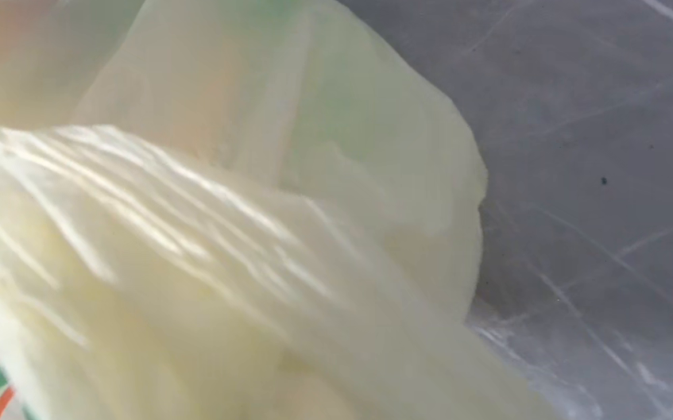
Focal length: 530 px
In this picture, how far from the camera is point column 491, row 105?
approximately 22.9 centimeters
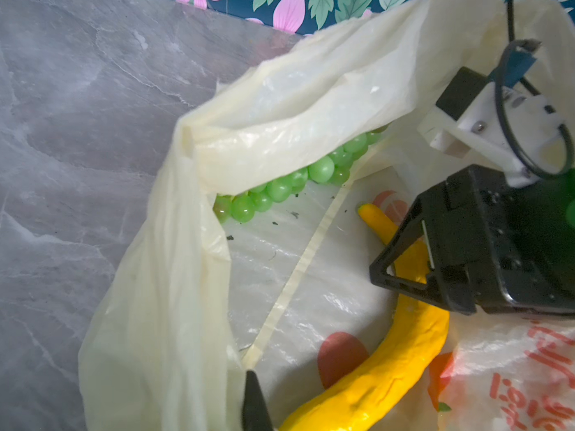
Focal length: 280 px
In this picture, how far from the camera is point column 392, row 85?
approximately 15.6 centimeters
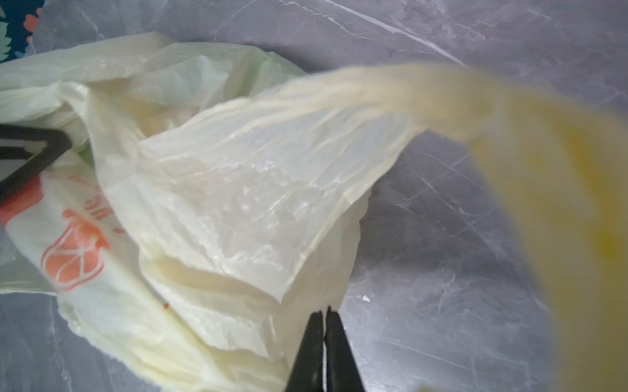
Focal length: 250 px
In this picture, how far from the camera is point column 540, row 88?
approximately 18.3 centimeters
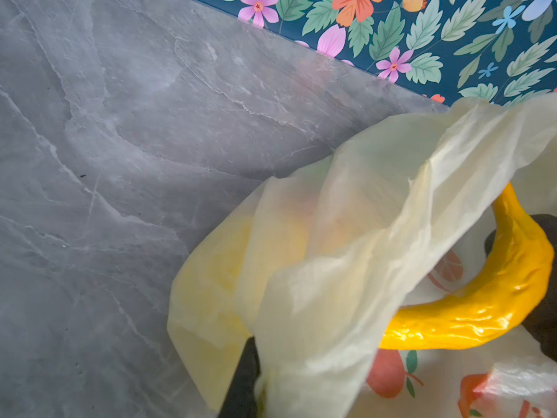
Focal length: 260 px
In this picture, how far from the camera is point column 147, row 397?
approximately 14.4 centimeters
